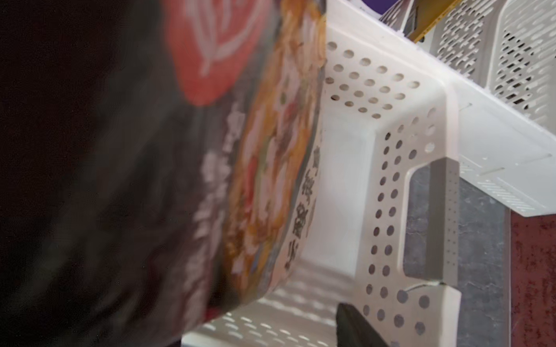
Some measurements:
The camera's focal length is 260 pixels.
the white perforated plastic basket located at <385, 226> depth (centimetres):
22.7
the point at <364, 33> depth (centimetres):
20.6
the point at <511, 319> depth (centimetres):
34.0
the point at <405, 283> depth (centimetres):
19.2
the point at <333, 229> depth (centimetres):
24.4
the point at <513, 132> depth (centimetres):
23.6
